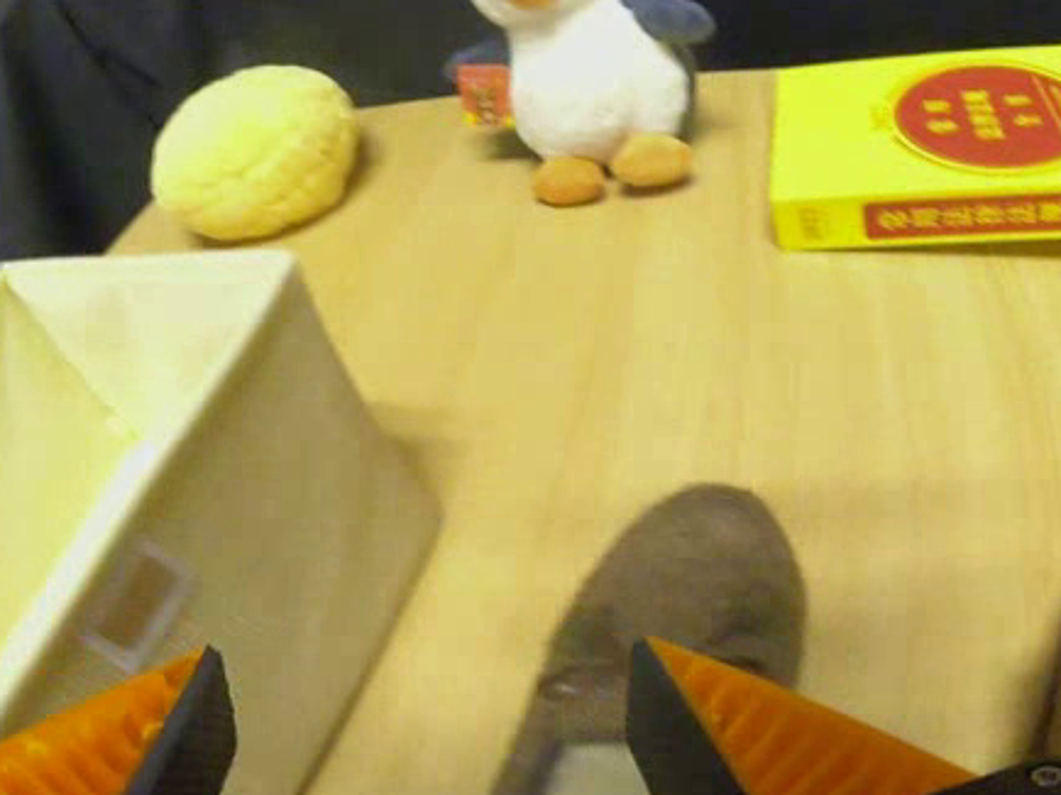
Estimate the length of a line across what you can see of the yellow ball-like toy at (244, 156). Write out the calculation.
Actual size ≈ 15.6 cm
Edge pixels: (152, 156), (358, 156)
Apparent size = 358 - 152 = 206 px
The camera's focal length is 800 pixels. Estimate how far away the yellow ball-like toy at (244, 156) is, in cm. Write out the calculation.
Depth = focal length · actual size / apparent size = 800 · 15.6 / 206 = 60.6 cm
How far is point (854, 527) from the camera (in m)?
0.294
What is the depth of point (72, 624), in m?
0.170
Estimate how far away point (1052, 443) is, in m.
0.277
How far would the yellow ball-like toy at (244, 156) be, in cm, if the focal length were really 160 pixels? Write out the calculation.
Depth = focal length · actual size / apparent size = 160 · 15.6 / 206 = 12.1 cm
